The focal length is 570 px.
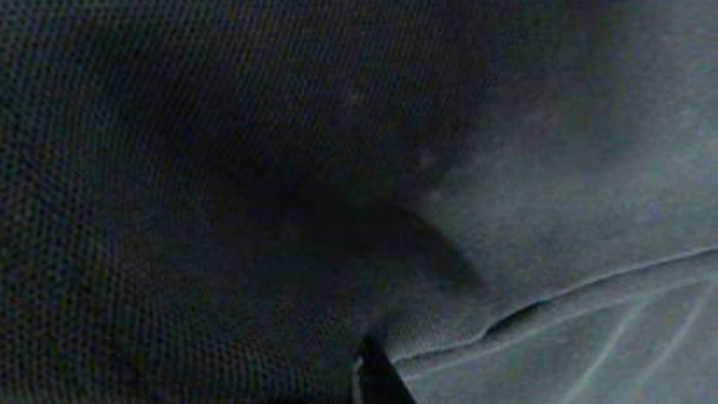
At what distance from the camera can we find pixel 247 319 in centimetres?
8.0

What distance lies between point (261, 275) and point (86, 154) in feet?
0.098

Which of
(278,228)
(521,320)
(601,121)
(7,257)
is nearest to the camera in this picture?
(7,257)

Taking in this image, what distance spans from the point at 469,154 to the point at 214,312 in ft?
0.178

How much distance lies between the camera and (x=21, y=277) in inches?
2.67

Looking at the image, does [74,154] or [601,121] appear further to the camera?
[601,121]

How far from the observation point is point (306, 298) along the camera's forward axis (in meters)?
0.089

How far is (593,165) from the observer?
0.119 metres

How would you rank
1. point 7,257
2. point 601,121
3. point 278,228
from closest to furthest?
1. point 7,257
2. point 278,228
3. point 601,121

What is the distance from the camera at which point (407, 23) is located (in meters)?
0.092

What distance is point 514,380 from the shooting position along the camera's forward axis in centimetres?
15.0

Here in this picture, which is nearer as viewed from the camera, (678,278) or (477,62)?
(477,62)

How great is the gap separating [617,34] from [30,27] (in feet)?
0.335

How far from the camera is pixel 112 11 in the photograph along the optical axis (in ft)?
0.229

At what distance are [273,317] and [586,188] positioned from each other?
7.5cm

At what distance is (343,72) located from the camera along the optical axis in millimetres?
90

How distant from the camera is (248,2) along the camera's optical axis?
7.9cm

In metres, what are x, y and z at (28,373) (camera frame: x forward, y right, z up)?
(0.069, -0.041, -0.021)

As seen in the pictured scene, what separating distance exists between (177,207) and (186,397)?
0.025 meters

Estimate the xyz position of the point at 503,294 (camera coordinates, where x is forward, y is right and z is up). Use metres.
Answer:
(0.130, 0.032, -0.021)

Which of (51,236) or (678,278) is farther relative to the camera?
(678,278)

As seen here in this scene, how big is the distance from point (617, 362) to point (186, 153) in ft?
0.448

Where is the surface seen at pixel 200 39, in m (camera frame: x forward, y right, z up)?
(0.077, -0.022, 0.023)
